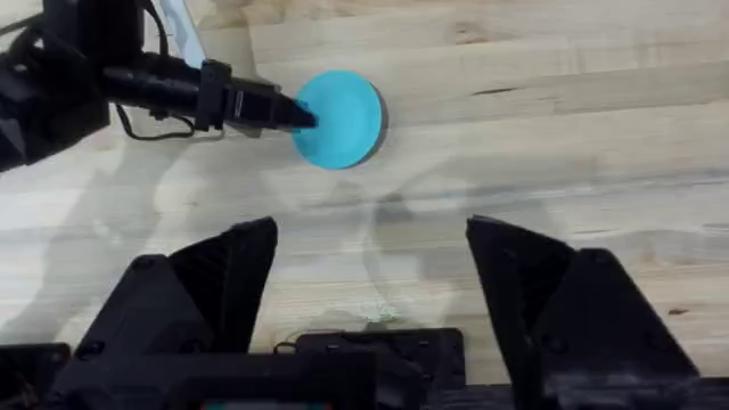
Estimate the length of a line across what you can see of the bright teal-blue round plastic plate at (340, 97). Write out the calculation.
Real size: about 11.4 cm
Opposite edges: (333, 169), (343, 70)
Size in pixels = sqrt((343 - 333)^2 + (169 - 70)^2) = 100 px
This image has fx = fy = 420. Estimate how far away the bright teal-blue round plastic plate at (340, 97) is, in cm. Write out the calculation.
Depth = focal length * real size / size in pixels = 420 * 11.4 / 100 = 47.9 cm
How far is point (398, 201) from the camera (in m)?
0.498
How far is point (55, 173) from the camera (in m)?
0.532
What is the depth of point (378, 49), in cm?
49.5
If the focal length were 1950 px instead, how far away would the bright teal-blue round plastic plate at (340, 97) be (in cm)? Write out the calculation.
Depth = focal length * real size / size in pixels = 1950 * 11.4 / 100 = 222.3 cm
